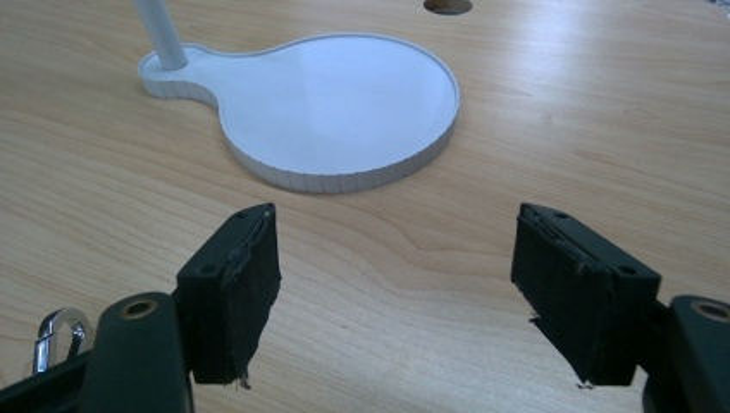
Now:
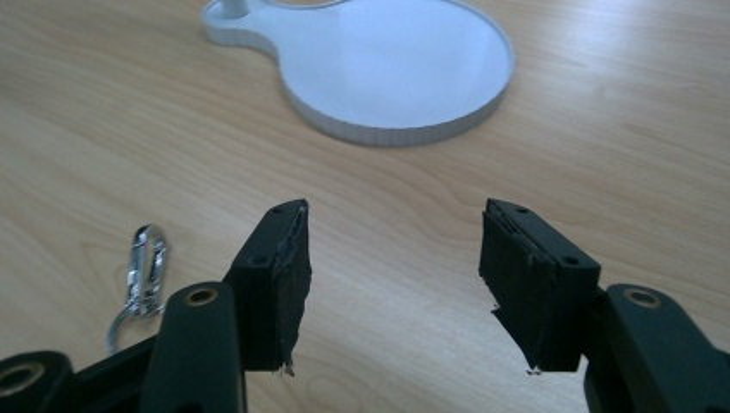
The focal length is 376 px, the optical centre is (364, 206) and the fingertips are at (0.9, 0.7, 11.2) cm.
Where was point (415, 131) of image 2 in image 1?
[364, 174]
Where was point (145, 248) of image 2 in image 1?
[56, 338]
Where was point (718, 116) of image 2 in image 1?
[662, 136]
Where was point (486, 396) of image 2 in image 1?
out of view
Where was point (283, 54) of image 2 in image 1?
[223, 103]
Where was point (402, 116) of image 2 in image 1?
[349, 160]
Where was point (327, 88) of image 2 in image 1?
[270, 136]
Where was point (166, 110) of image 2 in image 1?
[96, 172]
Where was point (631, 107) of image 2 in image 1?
[578, 133]
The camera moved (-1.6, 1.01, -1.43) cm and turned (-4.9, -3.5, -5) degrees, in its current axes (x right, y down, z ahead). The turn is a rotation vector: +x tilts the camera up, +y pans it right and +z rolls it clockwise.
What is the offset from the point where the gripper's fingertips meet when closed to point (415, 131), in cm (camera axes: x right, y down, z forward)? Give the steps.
Match in image 1: (364, 174)
Lens distortion: small
With the camera's turn undone = (364, 174) rotated by (4.9, 3.5, 5) degrees = (391, 142)
Shift in x = 391 - 415 = -24 px
Pixels from centre = 391 - 364 = 27 px
Depth = (focal length * move right - pixels from centre * move ahead) / shift = (376 * (-1.6) - 27 * (-1.43)) / (-24) = (-601.6 - (-38.61)) / (-24) = -562.99 / (-24) = 23.5 cm
Right of the camera = (x - centre x) * depth / focal length = (415 - 364) * 23.5 / 376 = 3.2 cm
Down from the camera = (y - centre y) * depth / focal length = (131 - 206) * 23.5 / 376 = -4.7 cm
From the fingertips = (right, down, depth) - fingertips = (3.2, -4.7, 23.5) - (0.9, 0.7, 11.2) = (2.3, -5.4, 12.3) cm
Would the fingertips close on that exact spot? no
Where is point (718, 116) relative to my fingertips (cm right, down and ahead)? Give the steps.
Match in image 1: (662, 136)
Lens distortion: small
With the camera's turn undone = (662, 136) rotated by (4.9, 3.5, 5) degrees = (714, 127)
Shift in y = 127 - 116 = 11 px
Pixels from centre = 127 - 206 = -79 px
Depth = (focal length * move down - pixels from centre * move ahead) / shift = (376 * 1.01 - (-79) * (-1.43)) / 11 = (379.76 - 112.97) / 11 = 266.79 / 11 = 24.3 cm
Right of the camera: about 23.1 cm
Down from the camera: about -5.9 cm
From the fingertips = (right, down, depth) - fingertips = (23.1, -5.9, 24.3) - (0.9, 0.7, 11.2) = (22.2, -6.6, 13.1) cm
Would the fingertips close on that exact spot? no
